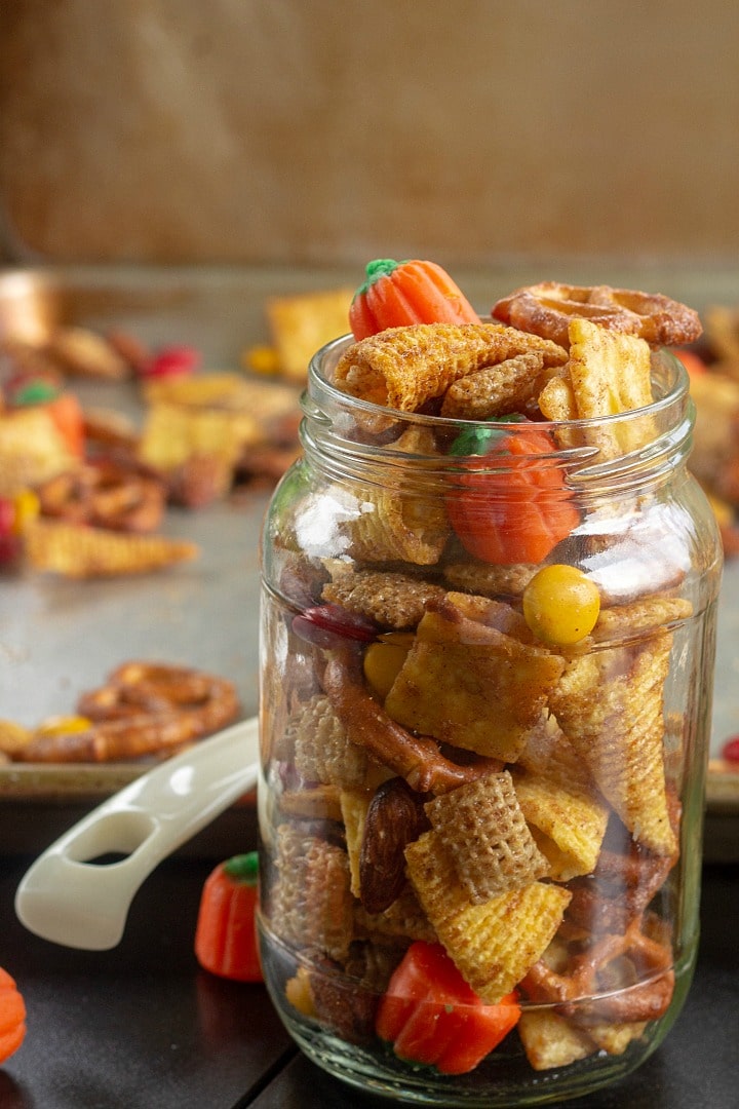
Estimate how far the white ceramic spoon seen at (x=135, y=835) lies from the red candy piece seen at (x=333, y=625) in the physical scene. They're about 8.1 cm apart.
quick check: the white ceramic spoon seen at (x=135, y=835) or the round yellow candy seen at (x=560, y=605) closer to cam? It looks like the round yellow candy is nearer.
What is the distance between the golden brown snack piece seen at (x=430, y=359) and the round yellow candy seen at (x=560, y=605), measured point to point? 4.7 cm or so.
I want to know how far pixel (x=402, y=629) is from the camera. The depth is 39.1 cm.
